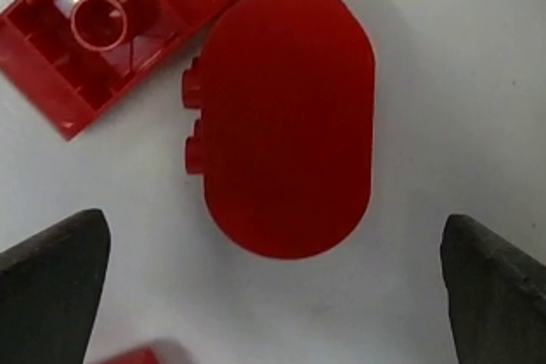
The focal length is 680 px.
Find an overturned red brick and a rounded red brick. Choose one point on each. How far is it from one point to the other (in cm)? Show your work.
Overturned red brick: at (111, 9), depth ≈ 15.9 cm
Rounded red brick: at (286, 115), depth ≈ 15.4 cm
Offset across the image ≈ 4.8 cm
Depth offset = 15.9 - 15.4 = 0.5 cm
Distance = √(offset across the image² + depth offset²) = √(4.8² + 0.5²) = 4.8 cm
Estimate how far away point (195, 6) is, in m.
0.157
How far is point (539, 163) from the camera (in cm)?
18.7
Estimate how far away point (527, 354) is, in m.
0.092
